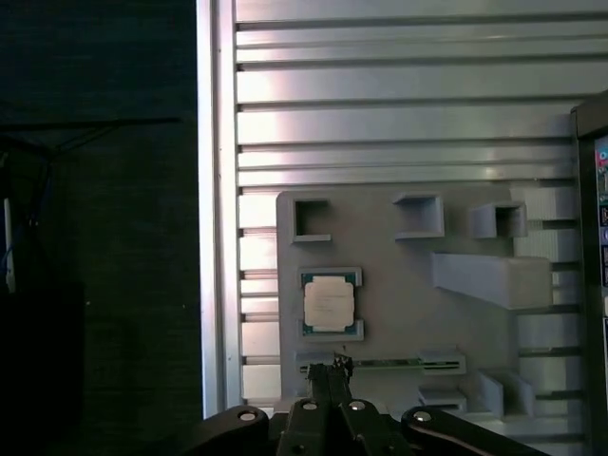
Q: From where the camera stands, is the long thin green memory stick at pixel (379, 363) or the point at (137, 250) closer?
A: long thin green memory stick at pixel (379, 363)
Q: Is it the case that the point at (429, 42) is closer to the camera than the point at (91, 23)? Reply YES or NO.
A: YES
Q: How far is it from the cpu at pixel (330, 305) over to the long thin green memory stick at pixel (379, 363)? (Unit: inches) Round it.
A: 3
